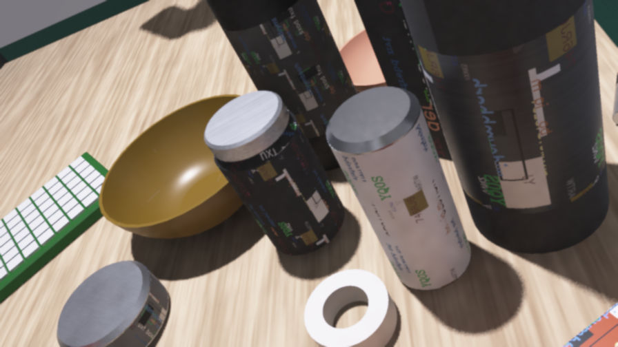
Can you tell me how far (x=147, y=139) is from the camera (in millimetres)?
553

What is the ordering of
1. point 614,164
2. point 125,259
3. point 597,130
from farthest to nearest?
point 125,259, point 614,164, point 597,130

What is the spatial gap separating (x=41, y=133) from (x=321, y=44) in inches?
22.40

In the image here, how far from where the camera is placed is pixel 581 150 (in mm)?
296

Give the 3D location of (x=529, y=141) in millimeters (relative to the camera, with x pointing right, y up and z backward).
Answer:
(114, 17, -284)

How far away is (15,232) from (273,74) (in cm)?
37.3

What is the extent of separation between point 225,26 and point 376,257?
20.4 centimetres

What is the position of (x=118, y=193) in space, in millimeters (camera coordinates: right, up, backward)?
(-180, -19, -518)

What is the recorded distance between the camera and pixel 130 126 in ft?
2.344

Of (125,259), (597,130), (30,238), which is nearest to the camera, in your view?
(597,130)

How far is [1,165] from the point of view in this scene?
79.3cm

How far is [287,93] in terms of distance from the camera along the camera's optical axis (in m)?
0.434

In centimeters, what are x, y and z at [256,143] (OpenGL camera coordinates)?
(-3.4, 1.9, -35.3)

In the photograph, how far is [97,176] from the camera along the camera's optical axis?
2.024 feet

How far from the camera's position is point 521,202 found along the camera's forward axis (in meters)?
0.317

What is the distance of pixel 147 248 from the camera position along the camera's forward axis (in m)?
0.515

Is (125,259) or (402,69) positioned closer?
(402,69)

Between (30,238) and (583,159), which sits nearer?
(583,159)

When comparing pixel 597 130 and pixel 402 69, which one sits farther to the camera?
pixel 402 69

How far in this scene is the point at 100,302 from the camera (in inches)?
16.94

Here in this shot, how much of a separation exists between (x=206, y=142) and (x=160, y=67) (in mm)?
487

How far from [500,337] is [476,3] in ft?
0.628

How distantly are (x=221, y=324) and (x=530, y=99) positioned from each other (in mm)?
271
